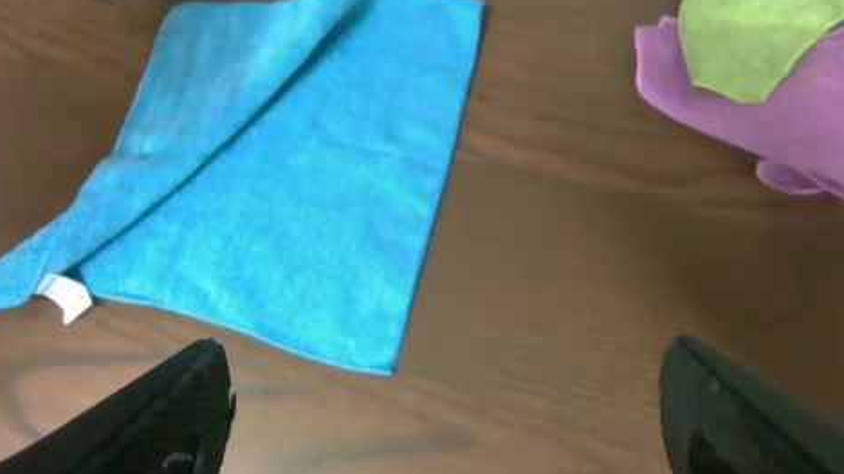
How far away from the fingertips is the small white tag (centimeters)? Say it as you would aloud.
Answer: Thirty-eight centimetres.
